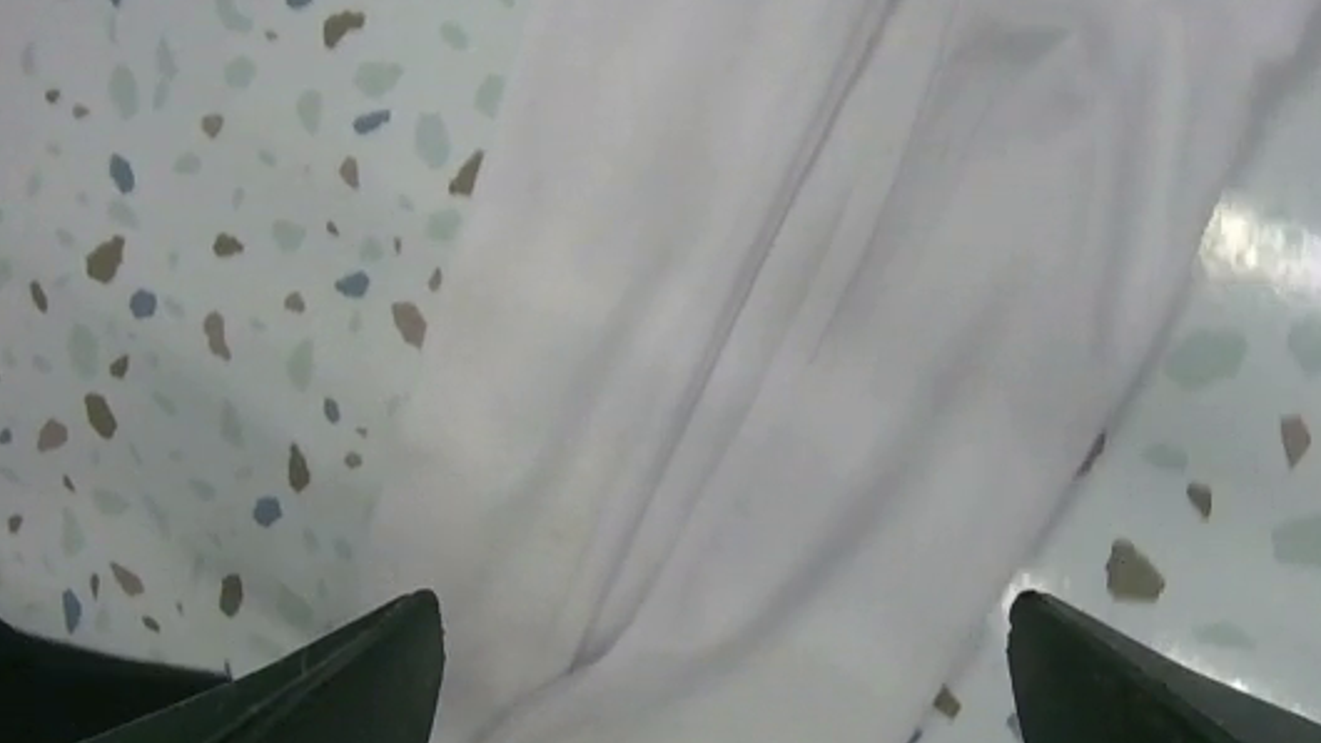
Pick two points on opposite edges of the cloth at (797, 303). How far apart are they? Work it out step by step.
Physical span ≈ 21.4 cm
Edges: (502, 125), (1072, 470)
Span in the image = √((1072 − 502)² + (470 − 125)²) = 666 px
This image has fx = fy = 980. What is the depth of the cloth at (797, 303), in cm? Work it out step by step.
Distance = focal length × physical span / span in the image = 980 × 21.4 / 666 = 31.5 cm
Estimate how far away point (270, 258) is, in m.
0.370
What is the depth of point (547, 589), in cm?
35.5
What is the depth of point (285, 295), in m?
0.371
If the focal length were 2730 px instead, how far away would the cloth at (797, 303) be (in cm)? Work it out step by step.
Distance = focal length × physical span / span in the image = 2730 × 21.4 / 666 = 87.7 cm
